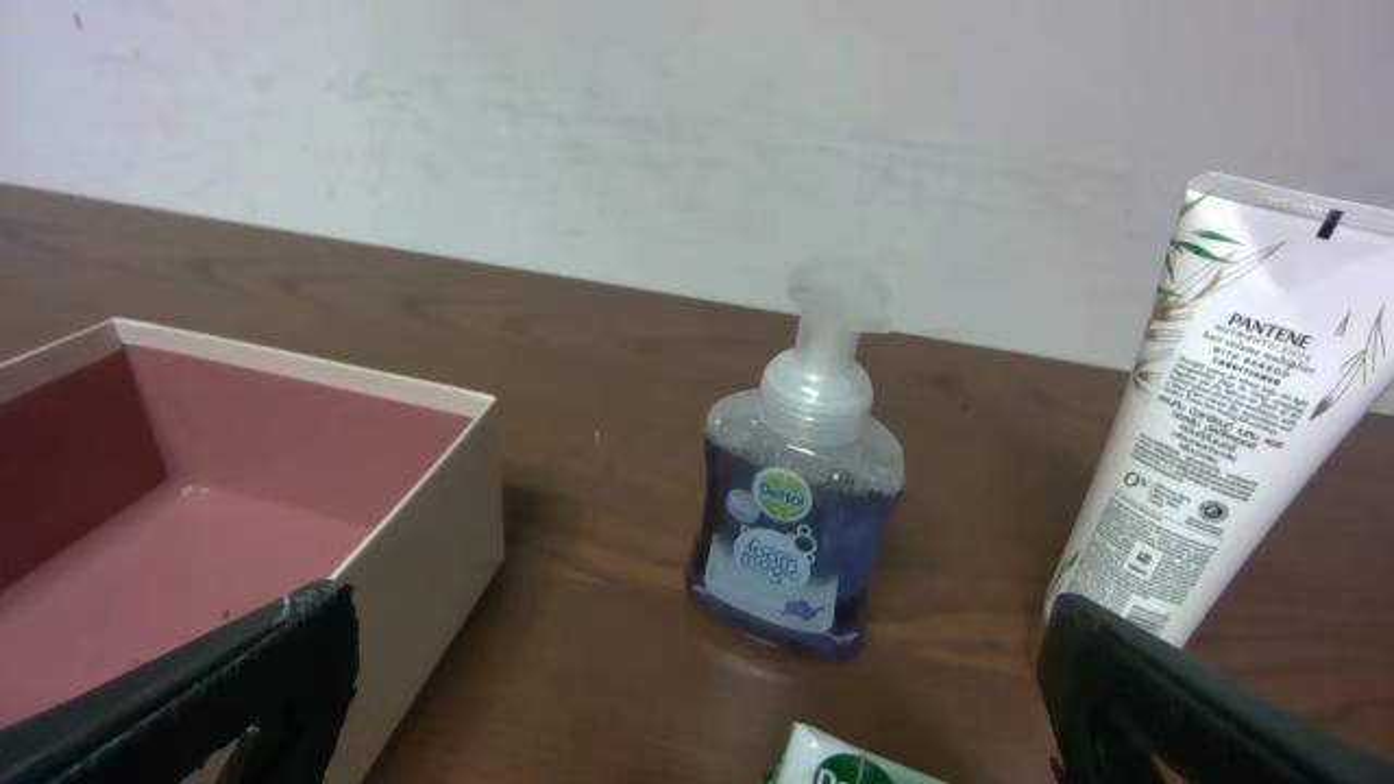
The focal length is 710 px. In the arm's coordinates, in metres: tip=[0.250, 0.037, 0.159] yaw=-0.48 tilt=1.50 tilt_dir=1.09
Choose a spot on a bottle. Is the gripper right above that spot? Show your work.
Bottle: at (806, 460)
Spot straight below the gripper: below the image
Error right in the image ≈ 0.045 m
Error up in the image ≈ 0.147 m
Image right, in the arm's axes = (cos(yaw), sin(yaw)) = (cos(-0.48), sin(-0.48)) = (0.887, -0.462)
Image up, in the arm's axes = (-sin(yaw), cos(yaw)) = (0.462, 0.887)
Move = error right × image right + error up × image up = 0.045 × (0.887, -0.462) + 0.147 × (0.462, 0.887) = (0.108, 0.110) m
Goal = tip + move = (0.250, 0.037) + (0.108, 0.110) = (0.358, 0.147) m
Length of the move = √(0.108² + 0.110²) = 0.154 m
Lined up (within 0.02 m)? 0.154 ≥ 0.02, so no
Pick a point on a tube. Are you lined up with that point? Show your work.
Tube: at (1260, 373)
Spot straight below the gripper: below the image
Error right in the image ≈ 0.182 m
Error up in the image ≈ 0.133 m
Image right, in the arm's axes = (cos(yaw), sin(yaw)) = (cos(-0.48), sin(-0.48)) = (0.887, -0.462)
Image up, in the arm's axes = (-sin(yaw), cos(yaw)) = (0.462, 0.887)
Move = error right × image right + error up × image up = 0.182 × (0.887, -0.462) + 0.133 × (0.462, 0.887) = (0.223, 0.034) m
Goal = tip + move = (0.250, 0.037) + (0.223, 0.034) = (0.473, 0.071) m
Length of the move = √(0.223² + 0.034²) = 0.226 m
Lined up (within 0.02 m)? 0.226 ≥ 0.02, so no
